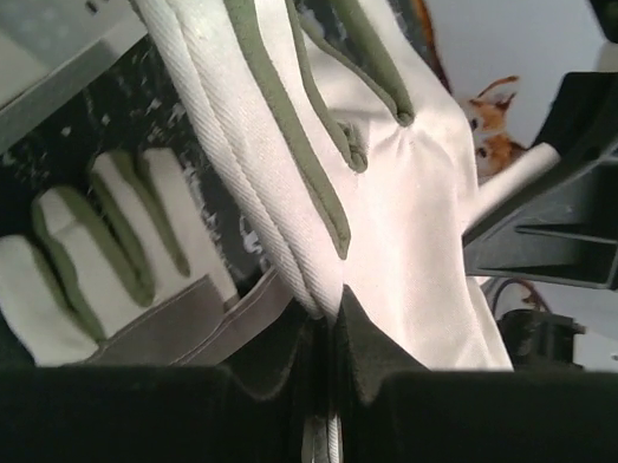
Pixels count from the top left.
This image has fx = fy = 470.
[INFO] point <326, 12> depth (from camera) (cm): 49.6
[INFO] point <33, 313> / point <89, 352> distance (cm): 3.7
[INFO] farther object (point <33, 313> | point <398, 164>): point <33, 313>
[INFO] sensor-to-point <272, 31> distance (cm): 12.3
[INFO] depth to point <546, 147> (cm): 21.7
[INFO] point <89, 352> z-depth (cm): 25.9
